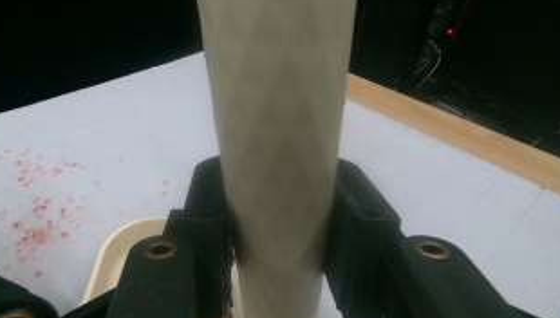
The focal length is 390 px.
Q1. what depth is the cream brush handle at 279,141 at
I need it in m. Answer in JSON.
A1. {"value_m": 0.070}

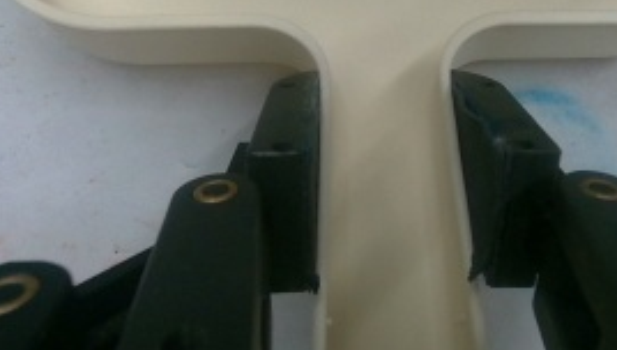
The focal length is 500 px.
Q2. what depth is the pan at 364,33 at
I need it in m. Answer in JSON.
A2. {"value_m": 0.113}

